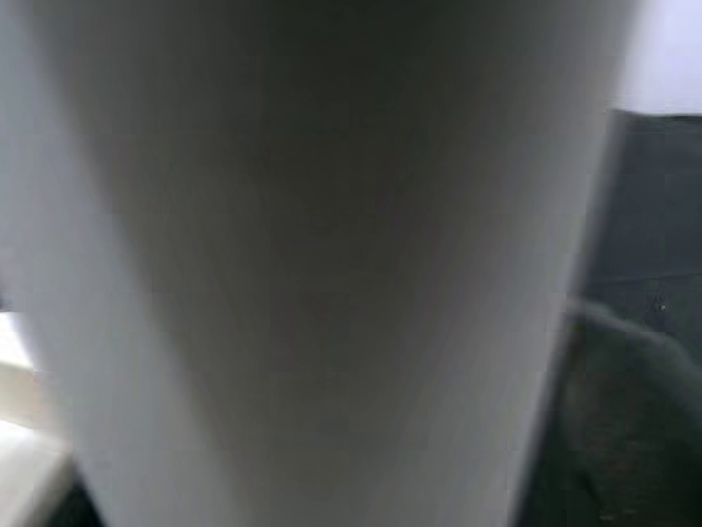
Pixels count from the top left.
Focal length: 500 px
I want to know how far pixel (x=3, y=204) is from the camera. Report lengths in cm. 5.4 centimeters
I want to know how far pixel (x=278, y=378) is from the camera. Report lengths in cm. 4.7 centimeters
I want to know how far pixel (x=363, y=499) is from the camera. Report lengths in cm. 5.2 centimeters
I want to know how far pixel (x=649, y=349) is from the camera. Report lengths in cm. 6.2 centimeters
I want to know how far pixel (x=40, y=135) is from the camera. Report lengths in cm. 4.8 centimeters
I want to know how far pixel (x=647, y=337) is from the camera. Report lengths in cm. 6.5 centimeters
